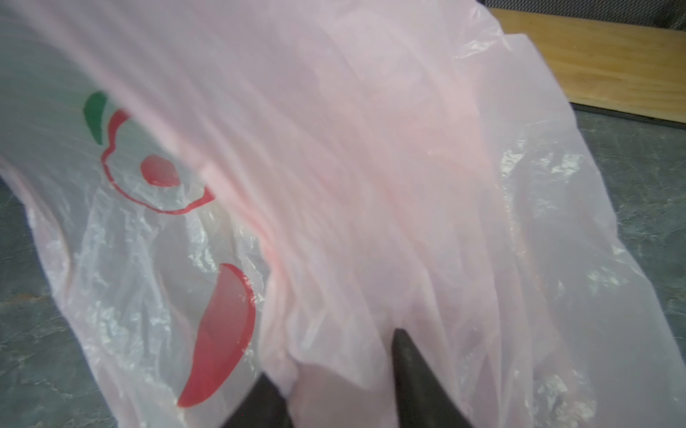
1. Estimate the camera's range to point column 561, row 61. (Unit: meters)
0.294
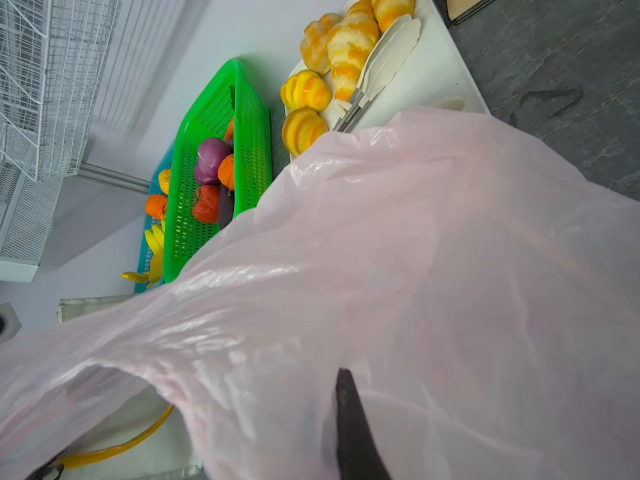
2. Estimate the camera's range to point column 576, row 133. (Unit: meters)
0.193
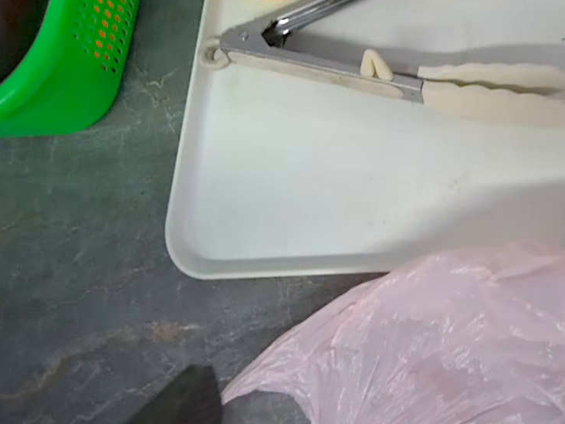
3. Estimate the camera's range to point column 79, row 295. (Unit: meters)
0.406
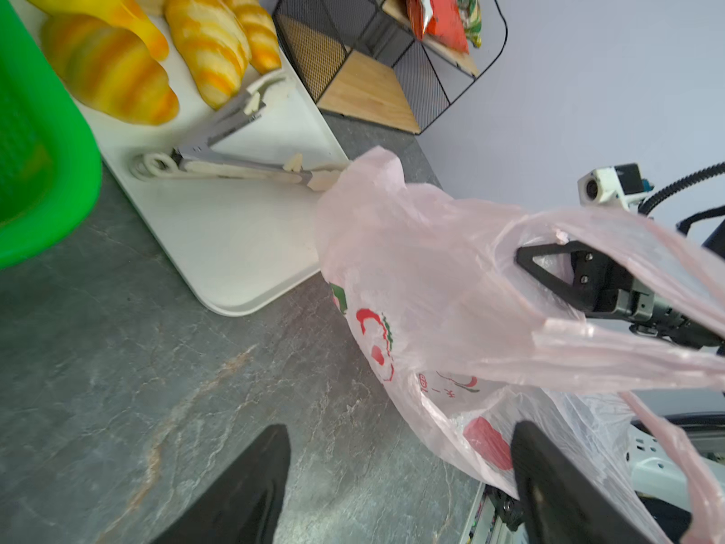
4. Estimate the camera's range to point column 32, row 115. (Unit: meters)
0.179
